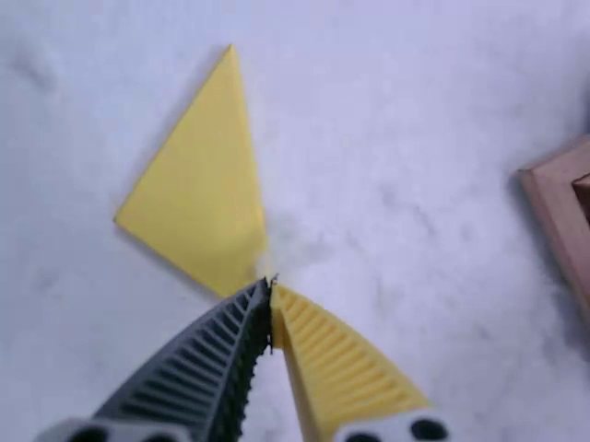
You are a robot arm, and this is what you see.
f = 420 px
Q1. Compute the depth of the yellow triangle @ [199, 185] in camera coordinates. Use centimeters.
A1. 13.7 centimeters

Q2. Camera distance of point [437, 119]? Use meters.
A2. 0.141 meters

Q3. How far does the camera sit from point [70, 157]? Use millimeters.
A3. 142 millimeters

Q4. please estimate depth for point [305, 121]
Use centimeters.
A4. 14.1 centimeters

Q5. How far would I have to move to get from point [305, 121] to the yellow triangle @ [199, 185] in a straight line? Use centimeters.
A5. 4.2 centimeters

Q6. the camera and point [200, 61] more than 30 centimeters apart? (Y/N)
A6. N

